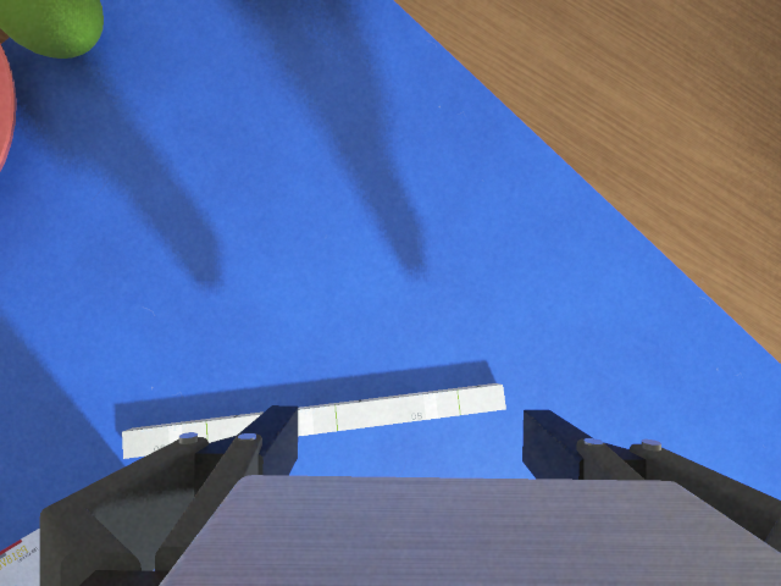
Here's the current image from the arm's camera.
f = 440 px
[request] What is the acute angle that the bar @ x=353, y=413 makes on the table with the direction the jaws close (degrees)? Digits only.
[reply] 7
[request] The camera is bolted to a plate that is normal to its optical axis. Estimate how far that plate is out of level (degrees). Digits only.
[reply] 8
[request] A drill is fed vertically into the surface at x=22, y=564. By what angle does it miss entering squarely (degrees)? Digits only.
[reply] 90
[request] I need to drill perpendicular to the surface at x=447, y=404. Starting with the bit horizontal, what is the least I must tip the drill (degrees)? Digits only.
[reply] 90
